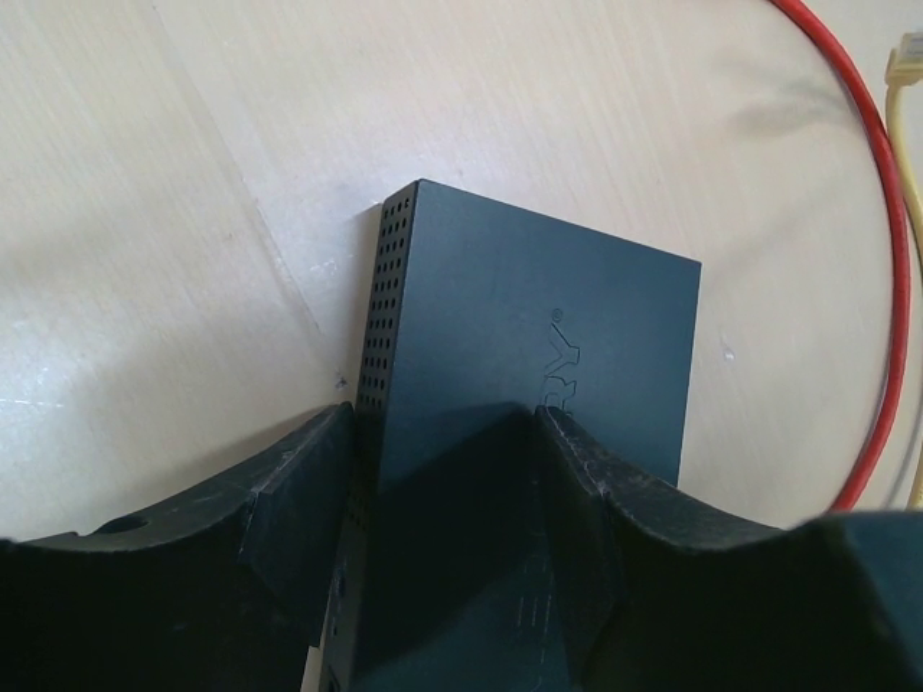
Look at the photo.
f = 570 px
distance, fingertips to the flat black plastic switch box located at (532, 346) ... 3cm
